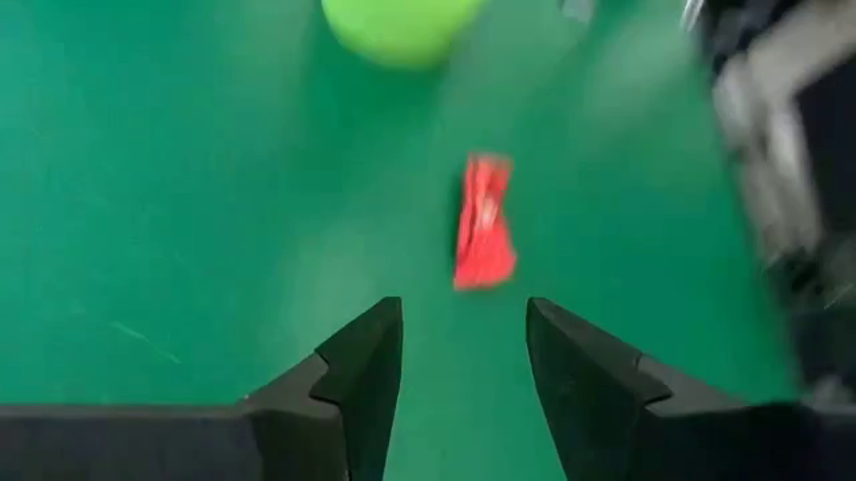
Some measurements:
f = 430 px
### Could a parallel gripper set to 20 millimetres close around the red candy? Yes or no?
No.

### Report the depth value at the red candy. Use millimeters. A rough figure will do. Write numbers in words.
Two hundred seventy-six millimetres.

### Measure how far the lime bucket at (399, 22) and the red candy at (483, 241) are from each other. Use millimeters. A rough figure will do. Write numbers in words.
One hundred fifty-two millimetres.

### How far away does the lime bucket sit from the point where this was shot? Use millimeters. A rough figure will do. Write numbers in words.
Two hundred seventy-nine millimetres.

